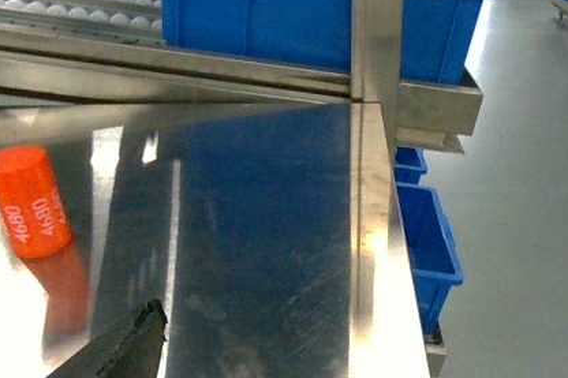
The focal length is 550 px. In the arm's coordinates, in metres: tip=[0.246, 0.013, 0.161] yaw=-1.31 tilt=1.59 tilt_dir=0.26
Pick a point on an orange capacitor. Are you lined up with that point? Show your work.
Orange capacitor: at (19, 175)
Where the gripper would land if lowered straight down: below the image
Offset right in the image ≈ -0.250 m
Offset up in the image ≈ 0.287 m
Image right, in the arm's axes = (cos(yaw), sin(yaw)) = (cos(-1.31), sin(-1.31)) = (0.258, -0.966)
Image up, in the arm's axes = (-sin(yaw), cos(yaw)) = (0.966, 0.258)
Move = offset right × image right + offset up × image up = -0.250 × (0.258, -0.966) + 0.287 × (0.966, 0.258) = (0.213, 0.316) m
New position = tip + move = (0.246, 0.013) + (0.213, 0.316) = (0.459, 0.329) m
Length of the move = √(0.213² + 0.316²) = 0.381 m
Lined up (within 0.02 m)? 0.381 ≥ 0.02, so no
